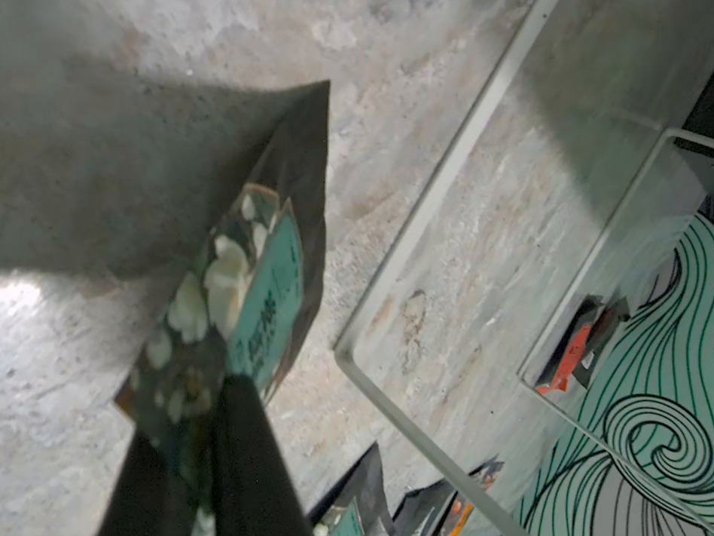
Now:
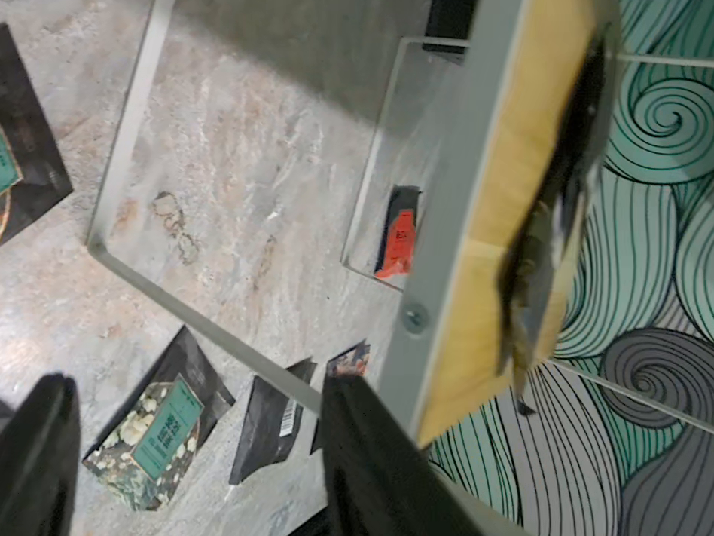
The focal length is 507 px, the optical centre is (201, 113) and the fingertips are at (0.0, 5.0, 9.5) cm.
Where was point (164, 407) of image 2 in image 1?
[333, 535]
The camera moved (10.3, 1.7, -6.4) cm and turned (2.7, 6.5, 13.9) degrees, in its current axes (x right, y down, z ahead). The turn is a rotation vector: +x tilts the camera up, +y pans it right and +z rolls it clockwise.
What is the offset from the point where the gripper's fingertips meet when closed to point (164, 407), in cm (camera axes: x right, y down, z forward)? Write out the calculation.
In image 1: (333, 535)
Lens distortion: small
Corrected for the turn = (333, 535) rotated by (-2.7, -6.5, -13.9) degrees = (377, 523)
Shift in x = 377 - 164 = 213 px
Pixels from centre = 377 - 201 = 176 px
Depth = (focal length · move right - pixels from centre · move ahead) / shift = (507 · 10.3 - 176 · (-6.4)) / 213 = (5222.1 - (-1126.4)) / 213 = 6348.5 / 213 = 29.8 cm
Right of the camera ≈ -2.2 cm
Down from the camera ≈ 16.2 cm
From the fingertips = (right, down, depth) - fingertips = (-2.2, 16.2, 29.8) - (0.0, 5.0, 9.5) = (-2.2, 11.2, 20.3) cm
Would the fingertips close on that exact spot? no
